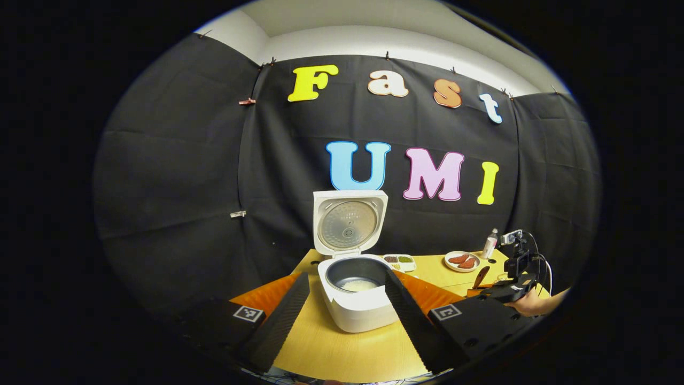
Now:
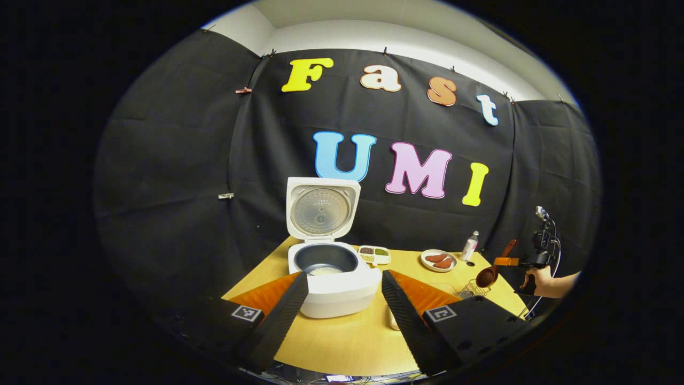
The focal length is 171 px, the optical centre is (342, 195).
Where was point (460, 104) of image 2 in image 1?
[465, 104]
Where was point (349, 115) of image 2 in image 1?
[361, 123]
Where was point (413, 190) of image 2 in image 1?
[431, 195]
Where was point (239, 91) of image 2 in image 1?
[242, 102]
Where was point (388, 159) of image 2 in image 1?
[403, 165]
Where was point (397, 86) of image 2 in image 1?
[405, 91]
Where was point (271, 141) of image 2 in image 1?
[282, 154]
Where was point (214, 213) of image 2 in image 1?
[226, 232]
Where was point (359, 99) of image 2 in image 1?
[368, 106]
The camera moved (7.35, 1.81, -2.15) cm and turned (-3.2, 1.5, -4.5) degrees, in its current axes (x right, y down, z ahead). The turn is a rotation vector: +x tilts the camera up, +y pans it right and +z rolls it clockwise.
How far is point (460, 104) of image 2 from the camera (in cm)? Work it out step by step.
Match in image 1: (465, 104)
Lens distortion: too large to triangulate
Depth by eye ~ 72.9 cm
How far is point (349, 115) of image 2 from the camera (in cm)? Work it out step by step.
Match in image 1: (361, 123)
Lens distortion: too large to triangulate
Depth by eye ~ 83.1 cm
